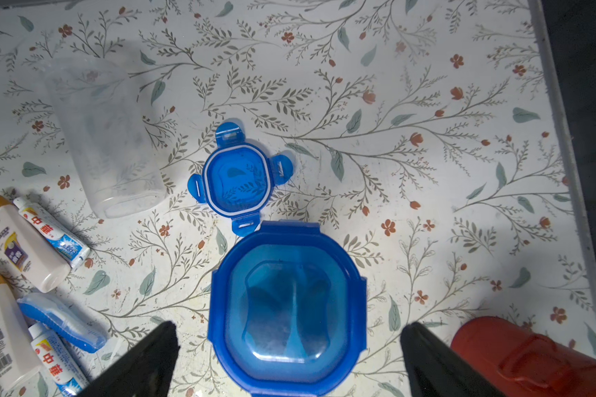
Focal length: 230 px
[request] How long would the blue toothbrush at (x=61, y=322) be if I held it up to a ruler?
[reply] 10.7 centimeters.
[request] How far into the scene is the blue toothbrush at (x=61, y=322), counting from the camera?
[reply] 26.0 centimeters.
